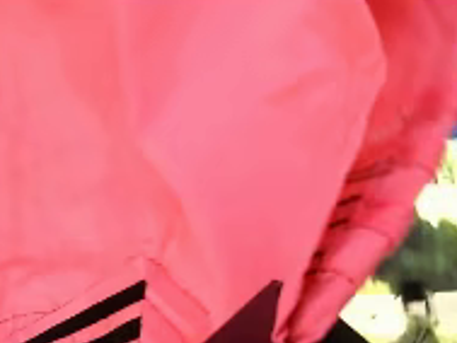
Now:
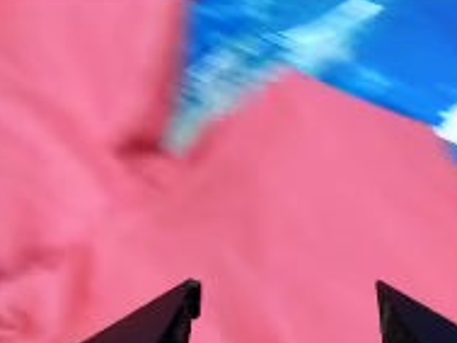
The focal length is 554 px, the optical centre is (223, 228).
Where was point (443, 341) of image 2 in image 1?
on the gripper
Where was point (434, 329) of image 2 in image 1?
on the gripper
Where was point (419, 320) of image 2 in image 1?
on the gripper
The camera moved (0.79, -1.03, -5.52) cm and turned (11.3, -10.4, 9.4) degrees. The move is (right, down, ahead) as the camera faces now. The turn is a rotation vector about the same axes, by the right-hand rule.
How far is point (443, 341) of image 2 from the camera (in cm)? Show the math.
Same point in image 1: it moves with the camera, so can't triangulate
Estimated depth ≈ 12.3 cm
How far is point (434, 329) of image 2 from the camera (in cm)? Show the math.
Same point in image 1: it moves with the camera, so can't triangulate
Estimated depth ≈ 13.0 cm
